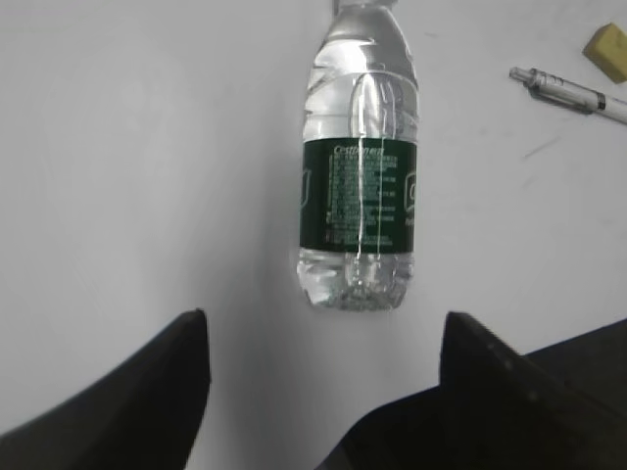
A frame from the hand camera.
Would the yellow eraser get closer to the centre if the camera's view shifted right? yes
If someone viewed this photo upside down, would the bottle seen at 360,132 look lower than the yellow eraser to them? no
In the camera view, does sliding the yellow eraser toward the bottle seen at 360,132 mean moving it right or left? left
